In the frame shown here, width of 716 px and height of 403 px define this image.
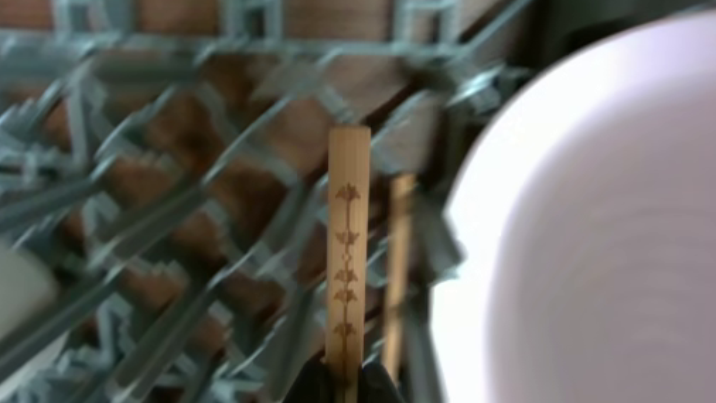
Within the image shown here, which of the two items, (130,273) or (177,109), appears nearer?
(177,109)

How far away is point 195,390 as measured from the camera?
0.23 meters

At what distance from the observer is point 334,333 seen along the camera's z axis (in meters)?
0.09

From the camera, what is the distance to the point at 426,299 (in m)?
0.21

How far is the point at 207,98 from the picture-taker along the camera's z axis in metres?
0.20

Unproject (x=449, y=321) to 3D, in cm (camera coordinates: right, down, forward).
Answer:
(3.7, 5.0, 18.8)

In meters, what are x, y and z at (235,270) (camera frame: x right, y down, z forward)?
(-0.060, 0.034, 0.222)

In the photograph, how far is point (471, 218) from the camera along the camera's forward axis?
177mm

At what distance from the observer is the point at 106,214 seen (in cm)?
21.5

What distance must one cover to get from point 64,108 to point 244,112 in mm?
81

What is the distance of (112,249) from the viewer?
13.9 centimetres

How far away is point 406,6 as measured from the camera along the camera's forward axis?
0.19m

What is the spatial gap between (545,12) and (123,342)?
0.830ft

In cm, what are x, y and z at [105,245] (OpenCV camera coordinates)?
(-7.8, 1.4, 13.8)

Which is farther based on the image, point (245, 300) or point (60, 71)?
point (245, 300)

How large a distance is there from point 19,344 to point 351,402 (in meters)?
0.15

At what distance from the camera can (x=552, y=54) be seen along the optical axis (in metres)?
0.19

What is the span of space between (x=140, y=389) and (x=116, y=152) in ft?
0.36

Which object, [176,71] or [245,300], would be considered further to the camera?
[245,300]

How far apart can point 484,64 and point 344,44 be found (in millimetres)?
59

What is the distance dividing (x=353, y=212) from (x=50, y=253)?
19.4cm
